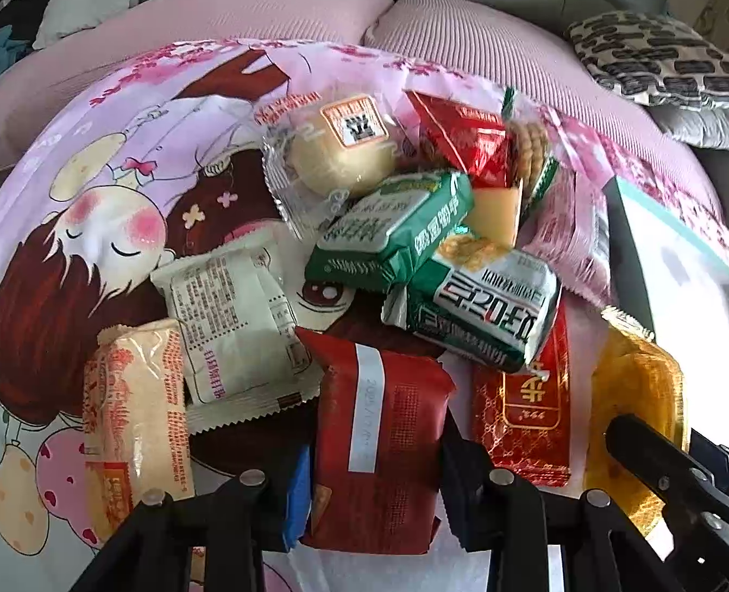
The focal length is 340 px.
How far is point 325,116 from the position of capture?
142mm

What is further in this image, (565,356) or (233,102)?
(233,102)

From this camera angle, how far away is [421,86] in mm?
256

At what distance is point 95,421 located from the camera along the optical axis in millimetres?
81

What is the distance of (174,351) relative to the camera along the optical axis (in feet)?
0.341

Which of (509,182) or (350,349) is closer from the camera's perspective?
(350,349)

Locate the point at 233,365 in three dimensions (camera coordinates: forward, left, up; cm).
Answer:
(11.9, 5.0, -2.6)

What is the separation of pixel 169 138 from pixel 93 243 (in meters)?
0.085

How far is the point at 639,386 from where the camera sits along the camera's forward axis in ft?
0.311

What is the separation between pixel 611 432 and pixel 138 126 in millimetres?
331

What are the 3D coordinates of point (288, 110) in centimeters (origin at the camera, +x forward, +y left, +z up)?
(13.8, 3.6, 8.9)

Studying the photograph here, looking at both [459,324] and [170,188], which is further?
[170,188]

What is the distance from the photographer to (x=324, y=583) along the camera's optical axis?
0.096 meters

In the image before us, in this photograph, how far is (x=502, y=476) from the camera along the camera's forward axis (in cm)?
7.1

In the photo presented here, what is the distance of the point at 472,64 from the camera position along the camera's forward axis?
1.067ft

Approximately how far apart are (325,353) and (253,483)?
46mm

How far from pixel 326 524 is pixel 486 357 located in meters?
0.089

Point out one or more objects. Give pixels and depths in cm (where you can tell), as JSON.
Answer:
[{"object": "dark red packet", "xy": [381, 446], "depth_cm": 9.2}, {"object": "cloth", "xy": [102, 174]}, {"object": "sofa", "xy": [265, 11]}]
